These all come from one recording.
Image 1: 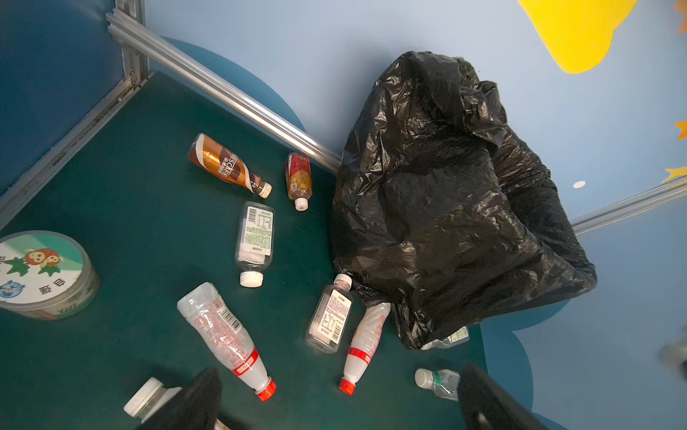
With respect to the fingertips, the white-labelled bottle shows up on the left side of the frame.
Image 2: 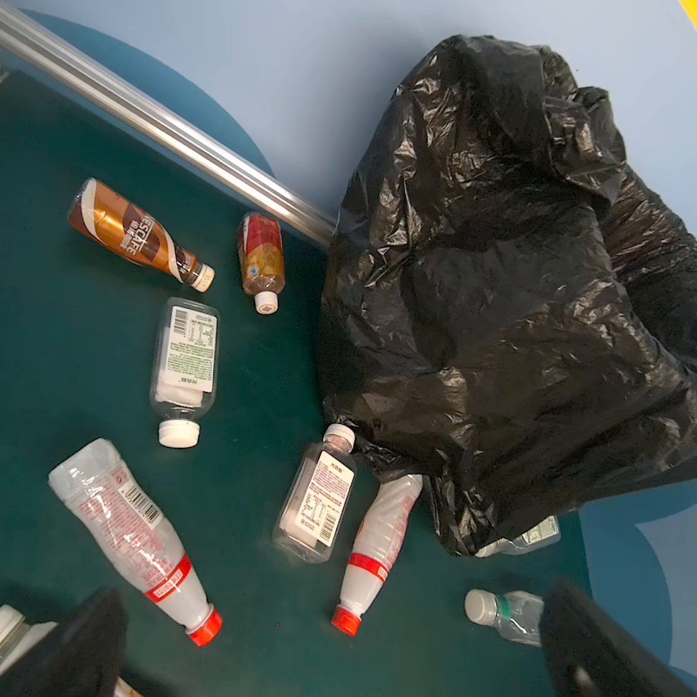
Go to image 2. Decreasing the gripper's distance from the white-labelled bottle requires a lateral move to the left.
